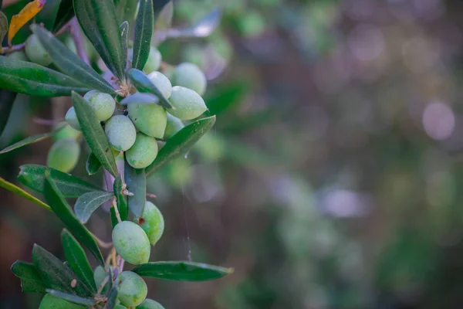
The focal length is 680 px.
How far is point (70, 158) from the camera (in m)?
0.390
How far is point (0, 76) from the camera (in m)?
0.316
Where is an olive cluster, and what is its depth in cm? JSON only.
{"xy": [144, 116], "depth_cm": 31.2}
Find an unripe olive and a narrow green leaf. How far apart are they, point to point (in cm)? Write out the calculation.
Unripe olive: at (152, 222), depth: about 32.5 cm
Narrow green leaf: at (182, 271), depth: about 30.3 cm
Gap in the image plane: about 2.5 cm
Depth gap = 32.5 - 30.3 = 2.2 cm
Total distance = sqrt(gap in the image plane^2 + depth gap^2) = sqrt(2.5^2 + 2.2^2) = 3.3 cm
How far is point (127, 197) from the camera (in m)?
0.323
